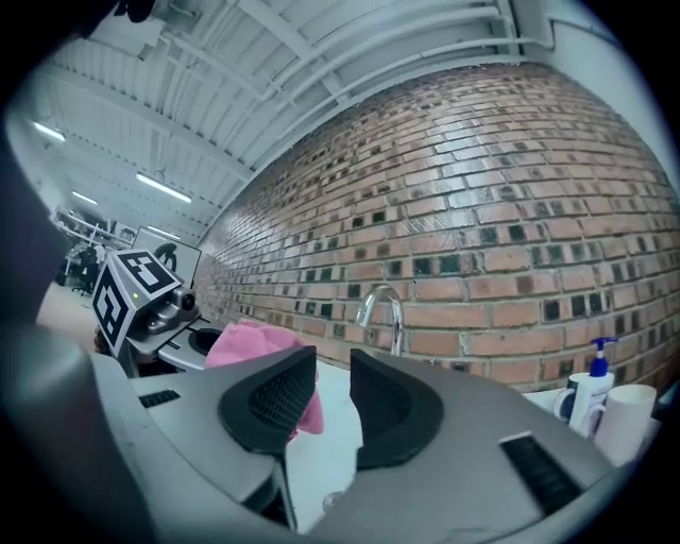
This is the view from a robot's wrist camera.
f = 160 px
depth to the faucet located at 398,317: 0.31 meters
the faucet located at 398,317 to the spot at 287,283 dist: 0.50 meters
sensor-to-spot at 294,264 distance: 0.69 meters
